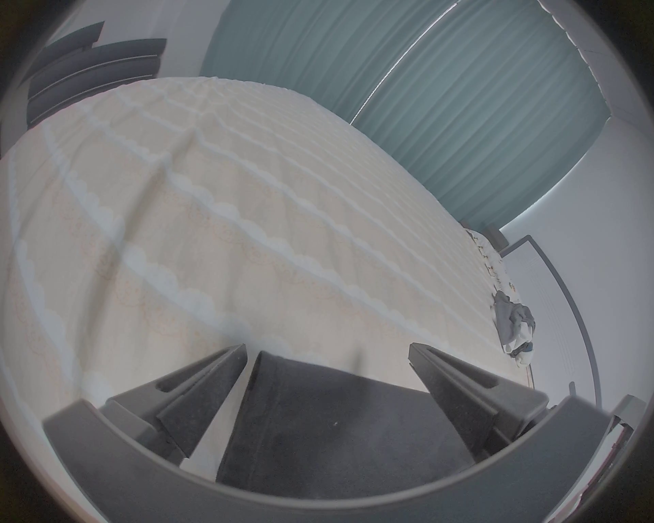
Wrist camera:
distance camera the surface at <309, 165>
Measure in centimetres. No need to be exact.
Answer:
26 centimetres
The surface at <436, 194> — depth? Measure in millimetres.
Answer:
1420 millimetres
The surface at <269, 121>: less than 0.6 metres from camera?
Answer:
yes
